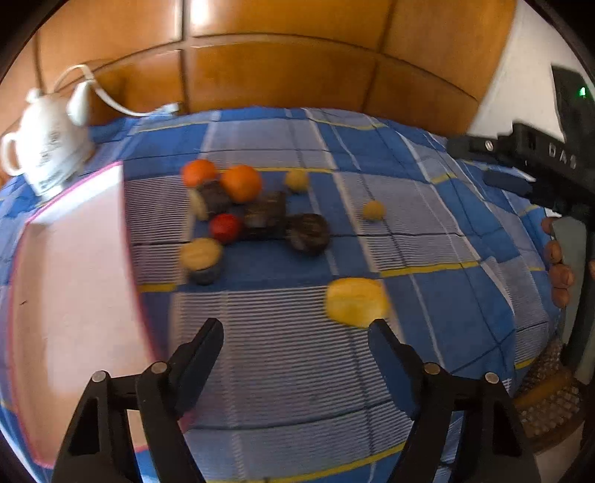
Prompt: Length of the straight line joining pixel (x=175, y=147) and pixel (x=483, y=206)? [centimeters] A rough figure will do.
Response: 49 centimetres.

Prompt: Say the depth of pixel (x=483, y=206). [centimeters] A rough figure will do.
Response: 27 centimetres.

Prompt: Could you check which is nearer to the camera, pixel (x=424, y=392) or pixel (x=397, y=414)?
Response: Pixel (x=424, y=392).

Prompt: I want to know how far pixel (x=175, y=147) is from the camera. [centimeters] A rough figure will do.
Response: 28 centimetres.

Prompt: Looking at this photo, what's the depth of pixel (x=170, y=139)? [centimeters] A rough figure will do.
Response: 29 centimetres.

Prompt: Range to pixel (x=401, y=309)? [centimeters] A rough figure will do.
Response: 19 centimetres.

